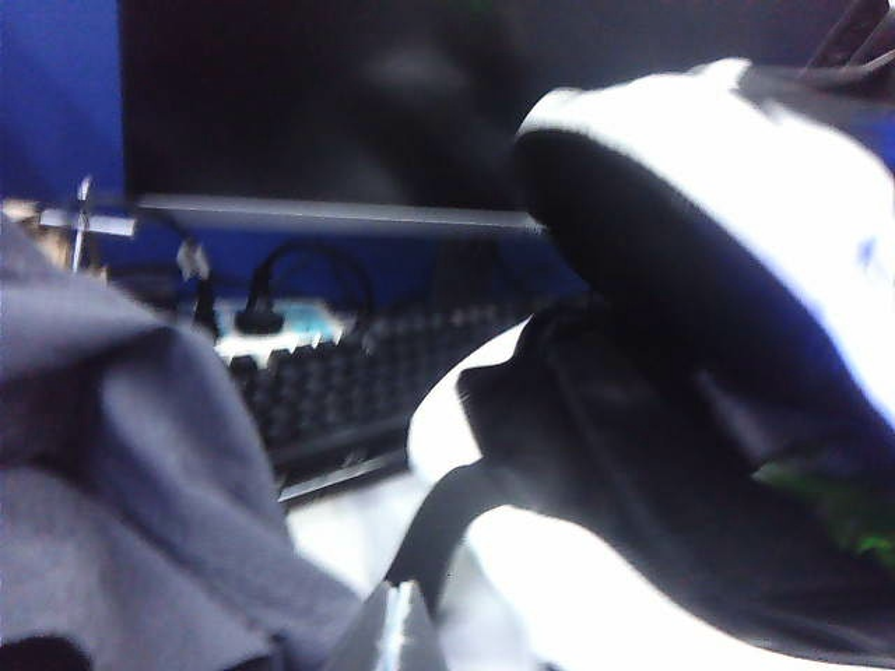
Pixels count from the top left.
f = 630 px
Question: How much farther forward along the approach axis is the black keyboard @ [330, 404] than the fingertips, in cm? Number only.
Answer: 28.0

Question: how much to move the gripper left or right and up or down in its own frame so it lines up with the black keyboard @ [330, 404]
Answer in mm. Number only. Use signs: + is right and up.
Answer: (-78, -163)

